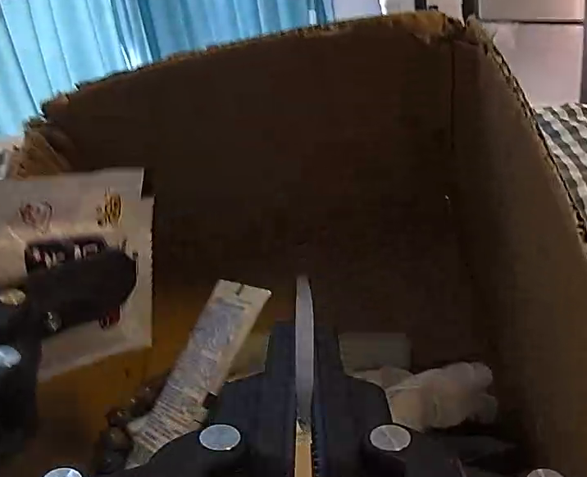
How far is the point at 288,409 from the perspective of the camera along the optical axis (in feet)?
0.318

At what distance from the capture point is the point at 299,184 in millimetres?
288

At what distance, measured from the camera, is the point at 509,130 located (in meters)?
0.181

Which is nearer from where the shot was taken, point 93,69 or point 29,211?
point 29,211

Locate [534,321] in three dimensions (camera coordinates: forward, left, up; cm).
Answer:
(17.7, -9.2, -3.3)

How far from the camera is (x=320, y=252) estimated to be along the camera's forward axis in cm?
31.8

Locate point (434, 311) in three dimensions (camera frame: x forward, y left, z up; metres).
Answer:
(0.279, -0.080, -0.042)

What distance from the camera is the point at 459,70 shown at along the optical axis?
0.712 feet

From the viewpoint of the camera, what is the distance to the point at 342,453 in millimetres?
84

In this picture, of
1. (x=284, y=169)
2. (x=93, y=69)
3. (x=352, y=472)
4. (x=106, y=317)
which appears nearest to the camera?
(x=352, y=472)

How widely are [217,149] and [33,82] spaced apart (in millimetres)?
1539

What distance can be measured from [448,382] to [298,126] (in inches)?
5.66

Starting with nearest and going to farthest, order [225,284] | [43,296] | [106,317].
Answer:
[43,296] → [106,317] → [225,284]

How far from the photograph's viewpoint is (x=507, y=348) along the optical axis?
21.2cm

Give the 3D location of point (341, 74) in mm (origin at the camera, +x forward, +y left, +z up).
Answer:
(226, -22, 76)

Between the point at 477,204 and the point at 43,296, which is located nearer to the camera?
the point at 43,296

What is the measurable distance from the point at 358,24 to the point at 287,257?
159 millimetres

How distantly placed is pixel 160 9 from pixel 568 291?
2313 mm

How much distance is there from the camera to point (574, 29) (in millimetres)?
1458

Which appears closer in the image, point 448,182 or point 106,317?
point 106,317

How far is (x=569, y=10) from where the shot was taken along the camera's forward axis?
55.77 inches

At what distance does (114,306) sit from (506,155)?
156 millimetres

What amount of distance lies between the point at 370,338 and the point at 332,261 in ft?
0.207
